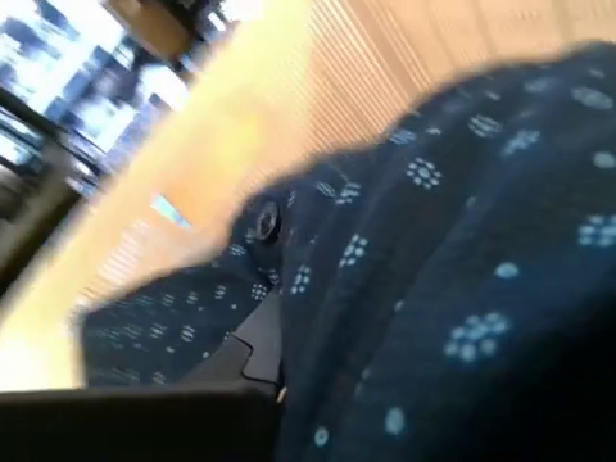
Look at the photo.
Query: In this picture, how far from the camera is the point at (479, 366) (metres)? Number only.
Result: 0.050
Query: Tell me how far into the scene the point at (58, 343) sits, measured from the camera. Answer in metres. Number only.
Result: 0.218
Query: What's the camera depth reading for the point at (99, 282) (metres)? Number only.
Result: 0.228
Query: Am I right that the point at (209, 145) is closer to the camera than the point at (176, 26), or not?
Result: yes
